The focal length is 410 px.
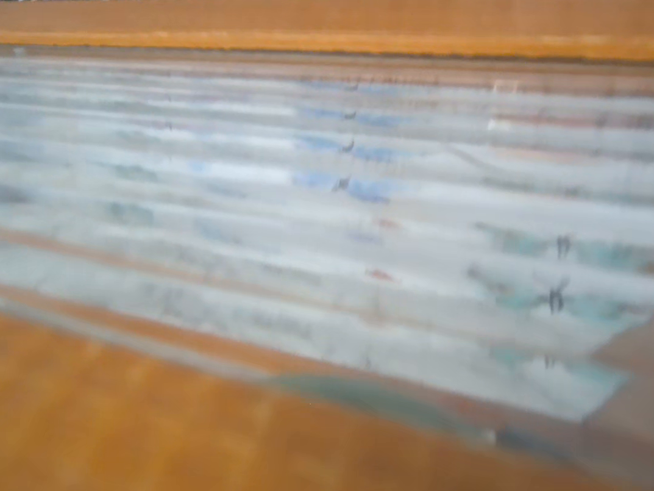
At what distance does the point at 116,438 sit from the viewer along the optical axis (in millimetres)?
53

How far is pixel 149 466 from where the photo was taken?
50 mm

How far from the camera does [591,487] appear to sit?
43mm

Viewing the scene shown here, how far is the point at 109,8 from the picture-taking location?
4.33 inches
